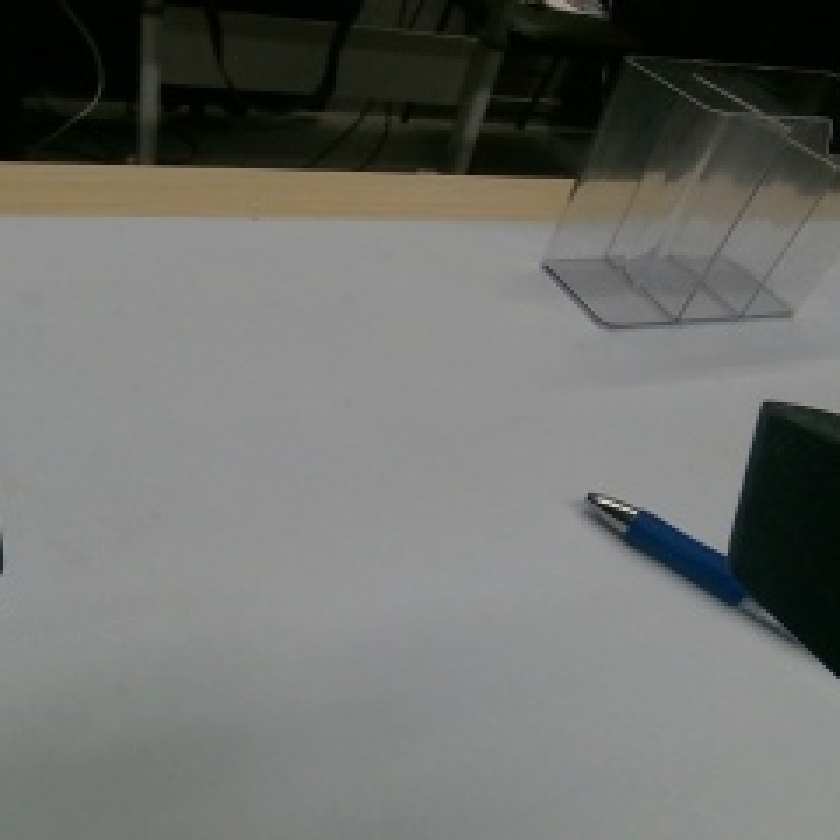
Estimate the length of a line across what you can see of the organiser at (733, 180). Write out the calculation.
Physical size ~ 13.1 cm
Opposite edges: (677, 320), (782, 68)
Apparent size = sqrt((782 - 677)**2 + (320 - 68)**2) = 273 px
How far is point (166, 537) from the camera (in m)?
0.220
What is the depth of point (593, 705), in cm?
20.3
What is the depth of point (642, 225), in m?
0.335
